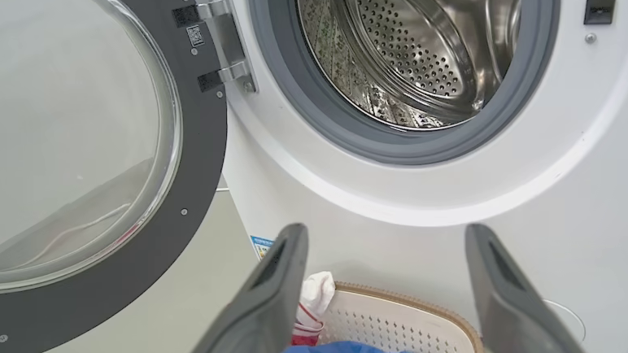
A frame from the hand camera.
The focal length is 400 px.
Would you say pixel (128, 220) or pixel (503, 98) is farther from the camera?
pixel (128, 220)

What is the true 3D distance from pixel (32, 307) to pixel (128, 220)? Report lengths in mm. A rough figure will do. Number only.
128

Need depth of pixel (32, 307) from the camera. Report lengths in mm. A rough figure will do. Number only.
454

